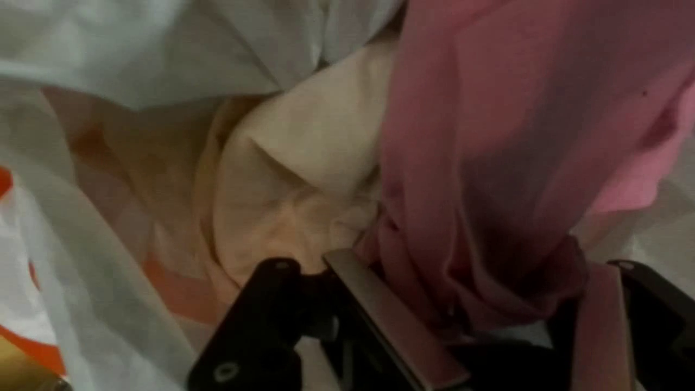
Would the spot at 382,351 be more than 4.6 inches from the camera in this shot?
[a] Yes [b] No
[b] No
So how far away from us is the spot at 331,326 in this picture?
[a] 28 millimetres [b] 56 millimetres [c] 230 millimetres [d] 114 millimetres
[d] 114 millimetres
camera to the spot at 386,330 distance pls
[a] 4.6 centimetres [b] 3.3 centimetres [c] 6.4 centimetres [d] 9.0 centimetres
[d] 9.0 centimetres
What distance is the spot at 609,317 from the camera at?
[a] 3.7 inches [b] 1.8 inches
[a] 3.7 inches
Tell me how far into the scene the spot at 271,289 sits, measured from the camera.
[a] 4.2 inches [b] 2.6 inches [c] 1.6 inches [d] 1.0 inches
[a] 4.2 inches
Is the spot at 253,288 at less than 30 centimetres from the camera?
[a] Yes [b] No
[a] Yes
